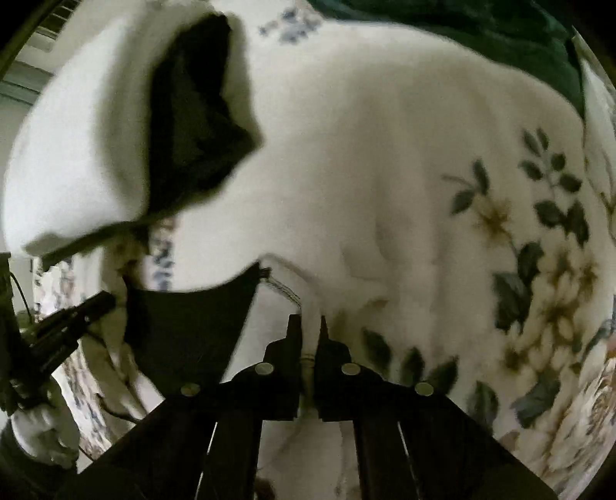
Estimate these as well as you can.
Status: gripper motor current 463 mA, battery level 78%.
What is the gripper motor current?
The gripper motor current is 463 mA.
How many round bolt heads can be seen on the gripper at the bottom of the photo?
Four round bolt heads can be seen.
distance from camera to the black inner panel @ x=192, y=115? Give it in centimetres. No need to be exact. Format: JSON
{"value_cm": 11}
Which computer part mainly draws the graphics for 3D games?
The graphics card (GPU)
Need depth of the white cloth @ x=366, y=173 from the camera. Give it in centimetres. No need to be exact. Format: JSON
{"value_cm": 12}
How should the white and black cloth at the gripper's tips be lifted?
Grip its edge firmly and lift it slowly so it doesn't slip or snag.
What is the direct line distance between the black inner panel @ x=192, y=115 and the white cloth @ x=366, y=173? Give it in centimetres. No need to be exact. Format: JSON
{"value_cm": 11}
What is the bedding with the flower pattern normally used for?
It is normally used to cover a bed and keep people warm.
